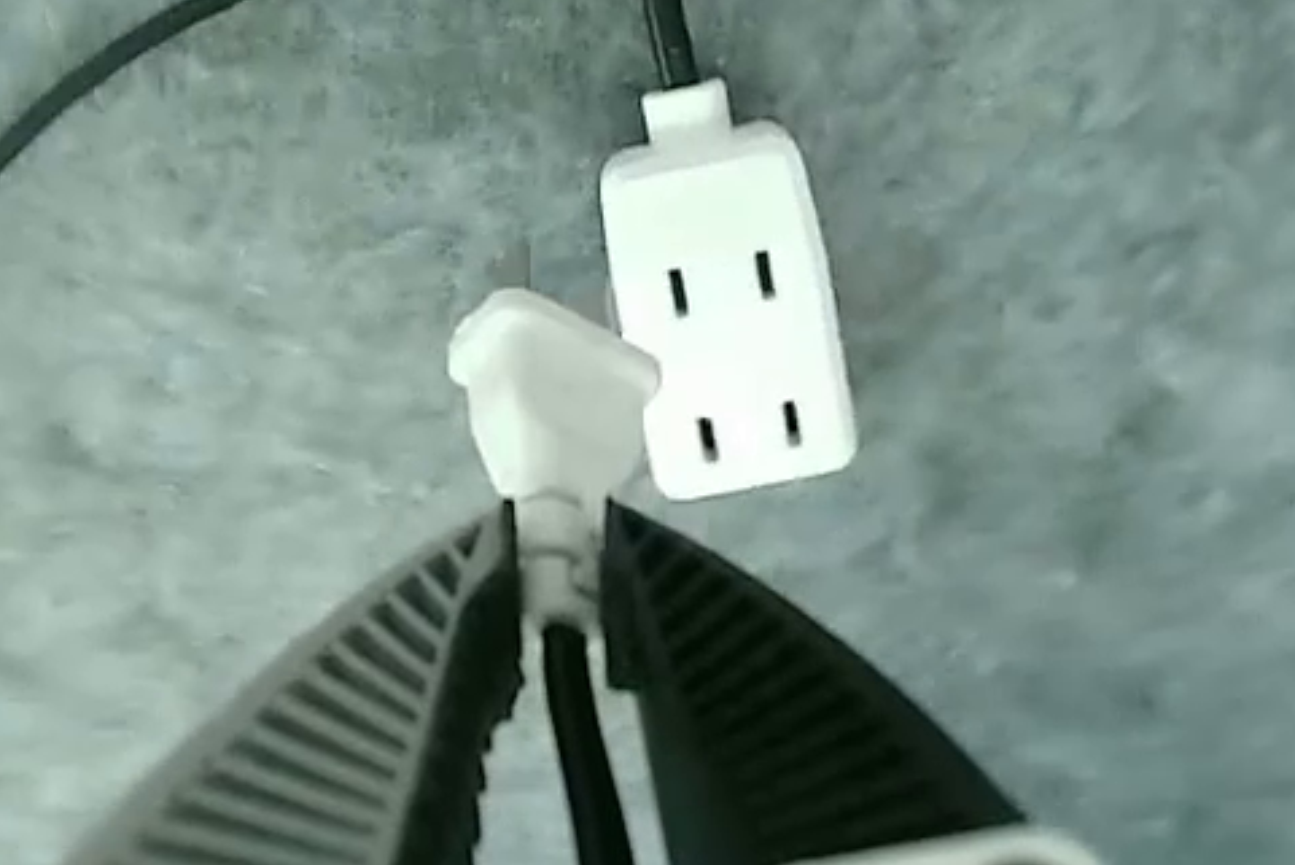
Question: Could a parallel gripper set to 6.2 cm close around the outlet? Answer in JSON.
Answer: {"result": true}

Question: What distance is there between the outlet seen at (725, 324) and the plug seen at (553, 392)? (Unit: cm) Round it. Answer in JSON.
Answer: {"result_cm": 4}

Question: Is the outlet nearer to the camera than the plug, or the other way round? Answer in JSON.
Answer: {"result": "plug"}

